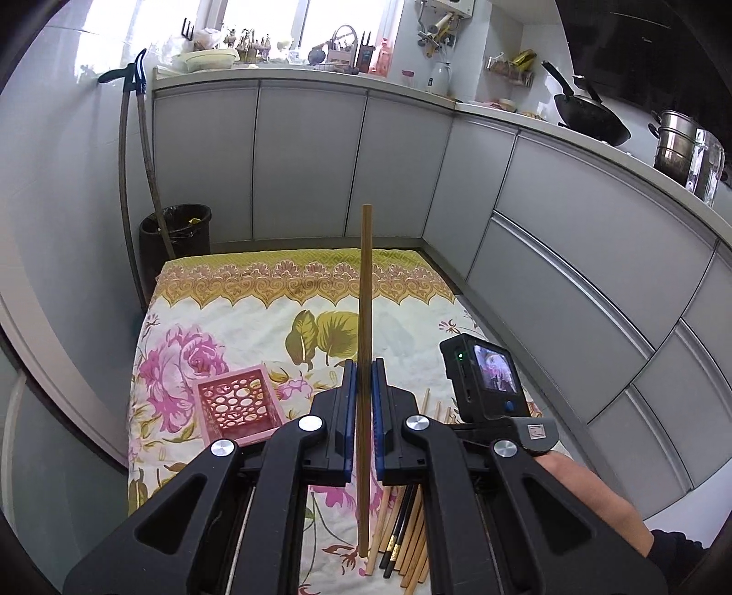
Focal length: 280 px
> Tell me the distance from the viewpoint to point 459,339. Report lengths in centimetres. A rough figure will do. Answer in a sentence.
The distance between the lens and point 459,339 is 23 centimetres.
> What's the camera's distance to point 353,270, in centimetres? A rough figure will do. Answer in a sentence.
From where the picture was taken, point 353,270 is about 60 centimetres away.
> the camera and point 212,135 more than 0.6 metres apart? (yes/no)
Yes.
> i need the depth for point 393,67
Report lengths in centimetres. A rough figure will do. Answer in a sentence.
Point 393,67 lies at roughly 122 centimetres from the camera.
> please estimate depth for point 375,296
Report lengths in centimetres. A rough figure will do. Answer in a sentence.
From the lens, point 375,296 is about 55 centimetres away.
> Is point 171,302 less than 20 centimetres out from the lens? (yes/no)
No.
